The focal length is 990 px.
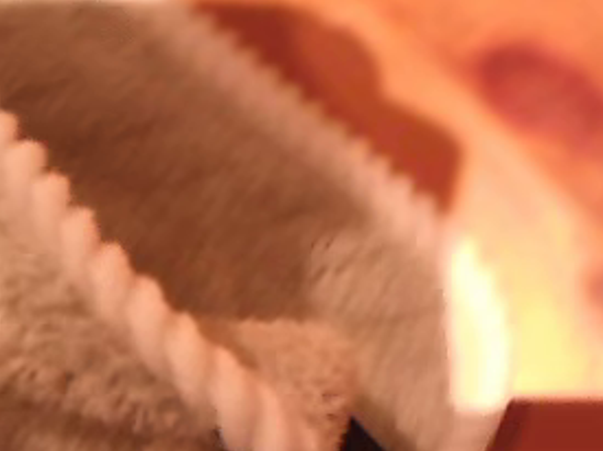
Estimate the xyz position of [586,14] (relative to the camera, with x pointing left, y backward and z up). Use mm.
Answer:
(-59, -209, 44)

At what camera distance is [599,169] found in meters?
0.207

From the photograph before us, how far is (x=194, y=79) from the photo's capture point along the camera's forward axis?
0.206 meters

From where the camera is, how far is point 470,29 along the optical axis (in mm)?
209

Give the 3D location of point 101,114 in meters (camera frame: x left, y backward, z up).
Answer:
(0.041, -0.206, 0.023)

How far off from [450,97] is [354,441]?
10.8cm

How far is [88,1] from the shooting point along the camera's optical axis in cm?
20.8

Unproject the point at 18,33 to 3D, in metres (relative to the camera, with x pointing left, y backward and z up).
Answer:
(0.059, -0.208, 0.040)

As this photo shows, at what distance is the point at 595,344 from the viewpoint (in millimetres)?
204

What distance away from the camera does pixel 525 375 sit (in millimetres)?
204

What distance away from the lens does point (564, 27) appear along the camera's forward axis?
8.22 inches

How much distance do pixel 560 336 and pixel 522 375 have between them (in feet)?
0.036

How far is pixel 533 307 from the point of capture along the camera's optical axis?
205 mm

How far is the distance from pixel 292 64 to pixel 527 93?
49mm

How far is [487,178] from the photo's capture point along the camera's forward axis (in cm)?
20.7
